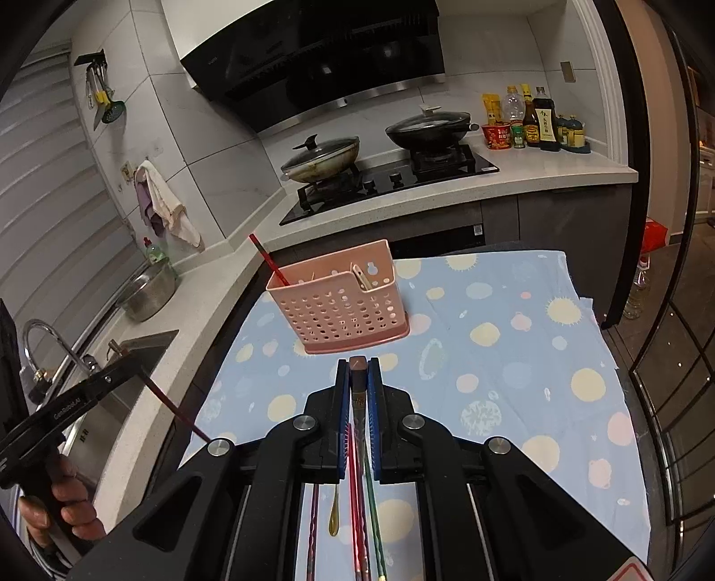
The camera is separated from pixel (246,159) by 1.030 m.
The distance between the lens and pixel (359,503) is 0.254 m.
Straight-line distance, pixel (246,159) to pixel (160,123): 0.472 m.
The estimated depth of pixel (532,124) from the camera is 0.781 m.
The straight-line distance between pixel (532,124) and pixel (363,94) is 0.713 m.
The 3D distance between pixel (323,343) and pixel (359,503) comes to 0.262 m.
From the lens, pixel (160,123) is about 0.586 m away.
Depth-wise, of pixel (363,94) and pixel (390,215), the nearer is pixel (390,215).
